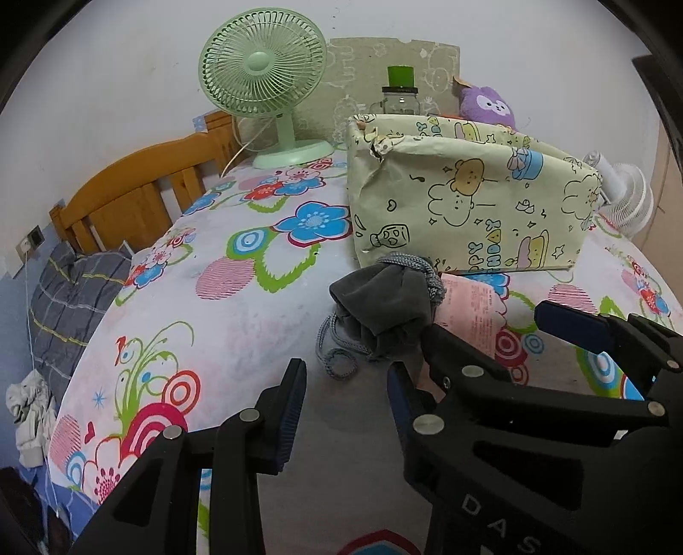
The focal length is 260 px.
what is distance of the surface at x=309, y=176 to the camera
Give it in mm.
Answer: 371 mm
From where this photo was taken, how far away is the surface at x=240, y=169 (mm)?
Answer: 478 mm
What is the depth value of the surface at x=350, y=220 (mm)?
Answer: 249 mm
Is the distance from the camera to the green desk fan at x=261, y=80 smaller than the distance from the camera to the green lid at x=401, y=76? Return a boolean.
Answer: True
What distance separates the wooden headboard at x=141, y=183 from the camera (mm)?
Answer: 548 mm
